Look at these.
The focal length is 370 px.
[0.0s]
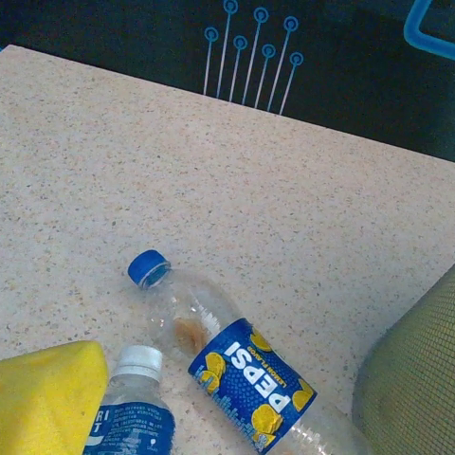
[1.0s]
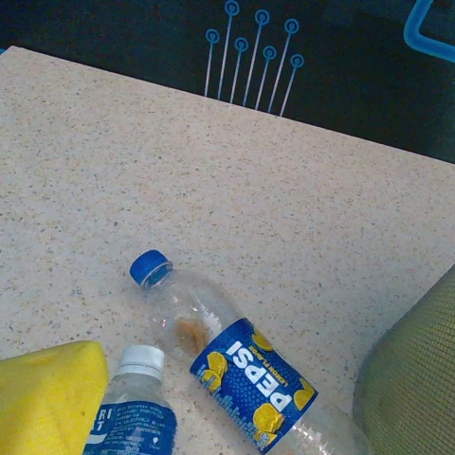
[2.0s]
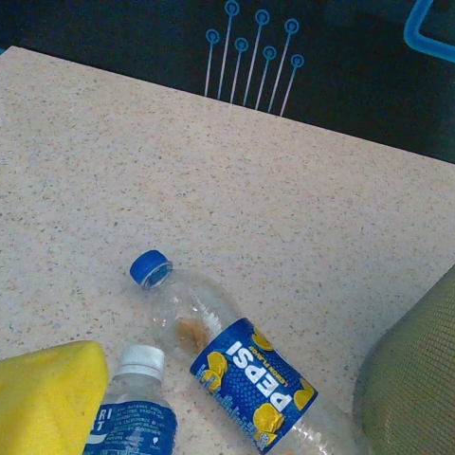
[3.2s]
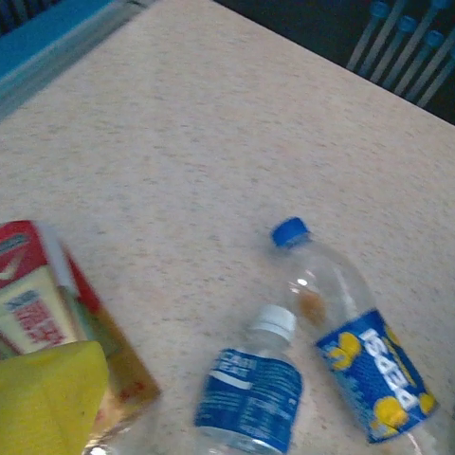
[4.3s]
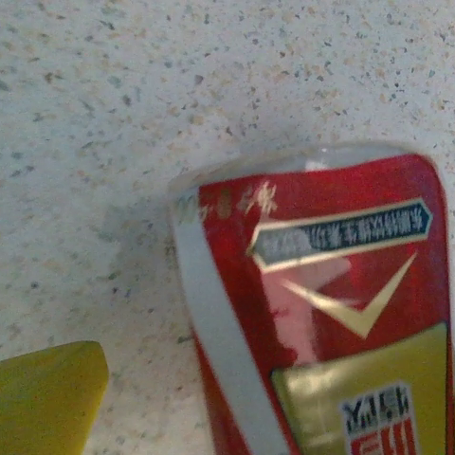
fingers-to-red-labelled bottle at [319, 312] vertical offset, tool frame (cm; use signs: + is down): -2.7
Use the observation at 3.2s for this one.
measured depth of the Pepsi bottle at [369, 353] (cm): 25.2
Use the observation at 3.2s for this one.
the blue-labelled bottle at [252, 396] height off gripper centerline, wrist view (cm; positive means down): 11.2
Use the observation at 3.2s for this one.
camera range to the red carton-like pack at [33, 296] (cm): 20.5
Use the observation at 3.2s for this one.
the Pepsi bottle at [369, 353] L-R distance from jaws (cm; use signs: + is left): -5.7
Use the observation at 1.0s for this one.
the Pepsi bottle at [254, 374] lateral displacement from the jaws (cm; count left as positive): 2.1
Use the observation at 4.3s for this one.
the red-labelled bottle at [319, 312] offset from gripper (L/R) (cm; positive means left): -0.6
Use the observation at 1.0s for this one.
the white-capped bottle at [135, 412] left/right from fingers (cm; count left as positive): 8.9
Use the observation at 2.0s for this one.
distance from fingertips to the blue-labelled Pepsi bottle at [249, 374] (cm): 17.0
